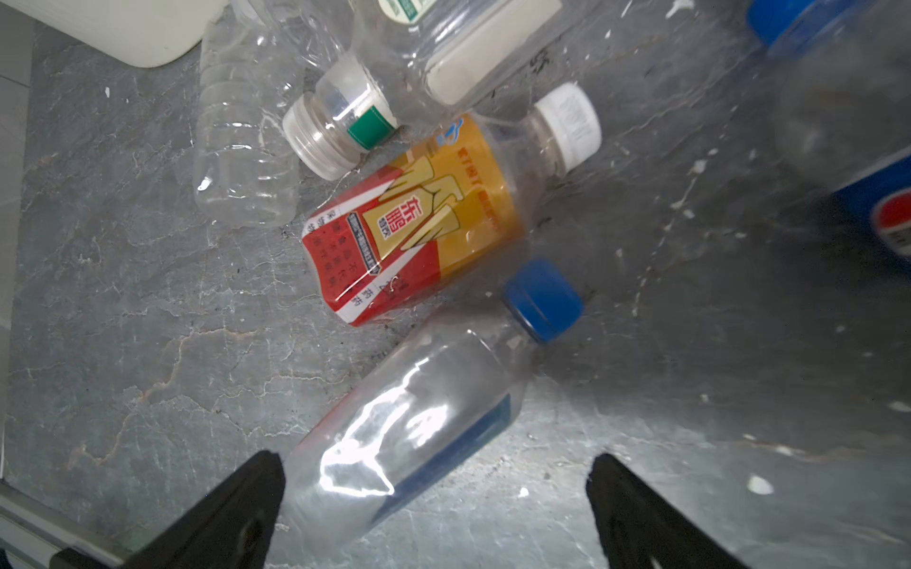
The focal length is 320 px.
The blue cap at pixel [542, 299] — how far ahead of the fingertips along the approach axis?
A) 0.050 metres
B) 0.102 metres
A)
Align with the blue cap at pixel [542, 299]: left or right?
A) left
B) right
B)
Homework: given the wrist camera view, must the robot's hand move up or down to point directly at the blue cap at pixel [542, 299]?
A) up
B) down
A)
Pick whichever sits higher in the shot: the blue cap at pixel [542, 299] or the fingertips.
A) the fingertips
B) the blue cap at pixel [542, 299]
B)
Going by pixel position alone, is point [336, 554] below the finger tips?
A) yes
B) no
A)
